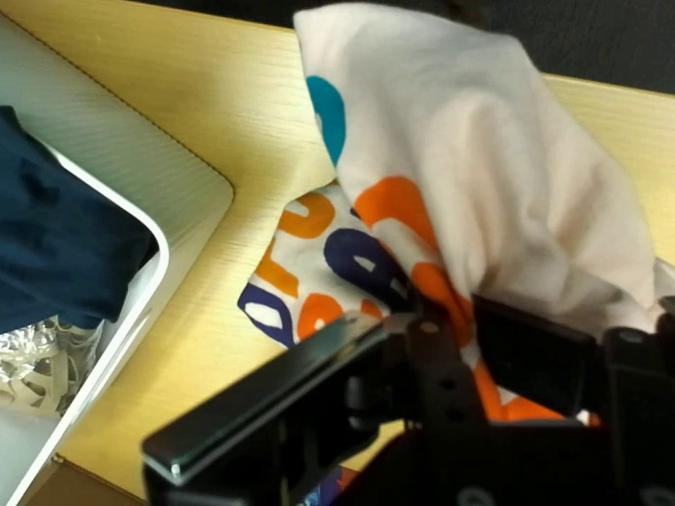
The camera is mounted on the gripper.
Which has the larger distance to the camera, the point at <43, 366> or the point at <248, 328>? The point at <248, 328> lies farther out.
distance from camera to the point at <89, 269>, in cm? 34.0cm, roughly.
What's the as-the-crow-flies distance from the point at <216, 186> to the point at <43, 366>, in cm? Somewhere around 20.2cm.
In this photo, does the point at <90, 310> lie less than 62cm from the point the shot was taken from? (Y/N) Y
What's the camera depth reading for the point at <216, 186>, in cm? Approximately 41.2cm.
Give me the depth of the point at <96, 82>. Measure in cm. 42.6cm.
